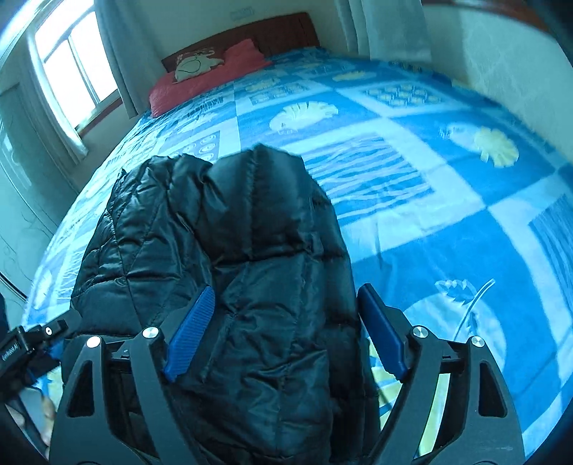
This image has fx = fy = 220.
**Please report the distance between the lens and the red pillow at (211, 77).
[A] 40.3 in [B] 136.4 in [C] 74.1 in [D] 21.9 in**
[A]

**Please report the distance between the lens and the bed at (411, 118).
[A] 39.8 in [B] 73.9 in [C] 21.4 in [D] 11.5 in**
[D]

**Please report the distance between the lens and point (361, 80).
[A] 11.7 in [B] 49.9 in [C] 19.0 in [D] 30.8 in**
[C]

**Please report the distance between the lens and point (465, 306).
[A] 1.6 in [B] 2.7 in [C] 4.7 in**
[C]

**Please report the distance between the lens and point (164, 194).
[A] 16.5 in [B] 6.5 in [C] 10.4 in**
[B]

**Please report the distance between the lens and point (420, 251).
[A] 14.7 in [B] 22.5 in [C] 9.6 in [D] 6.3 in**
[D]

